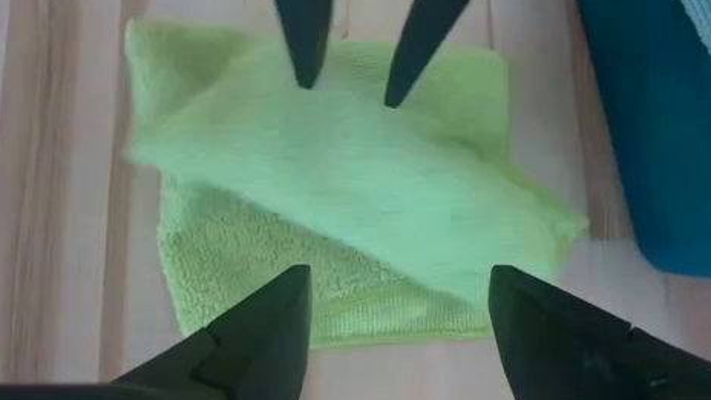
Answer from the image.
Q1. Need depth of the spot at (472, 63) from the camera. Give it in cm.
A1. Approximately 22 cm

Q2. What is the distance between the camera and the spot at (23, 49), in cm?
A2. Approximately 21 cm

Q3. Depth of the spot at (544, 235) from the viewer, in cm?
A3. Approximately 20 cm

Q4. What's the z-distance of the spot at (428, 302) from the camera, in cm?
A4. Approximately 22 cm

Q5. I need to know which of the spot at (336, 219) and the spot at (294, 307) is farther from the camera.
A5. The spot at (336, 219)

